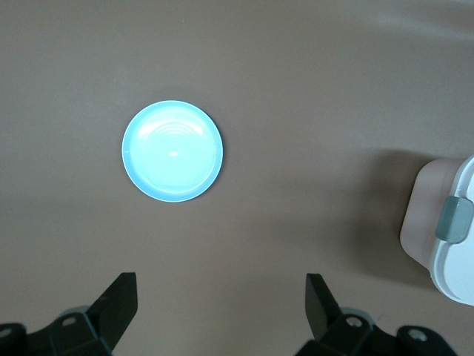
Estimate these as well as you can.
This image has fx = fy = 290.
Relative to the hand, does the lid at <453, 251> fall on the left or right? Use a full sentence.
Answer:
To line up with the lid at <453, 251>, the gripper must shift right.
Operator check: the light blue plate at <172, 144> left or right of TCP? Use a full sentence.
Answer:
Compared with the jaws, the light blue plate is off to the left.
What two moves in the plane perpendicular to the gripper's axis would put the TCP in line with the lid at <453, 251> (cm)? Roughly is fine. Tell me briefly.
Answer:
Move 32 cm right and 6 cm down.
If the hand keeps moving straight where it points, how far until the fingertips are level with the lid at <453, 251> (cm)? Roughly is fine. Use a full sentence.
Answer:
Projected onto the approach axis, the distance from the fingertips to the lid at <453, 251> comes to 24 cm.
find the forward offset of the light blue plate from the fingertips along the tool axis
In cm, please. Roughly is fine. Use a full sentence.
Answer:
The remaining forward travel before the fingers are even with the light blue plate is 38 cm.
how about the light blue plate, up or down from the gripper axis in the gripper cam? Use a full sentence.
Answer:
In the camera picture, the jaws need to travel toward the light blue plate by going up.
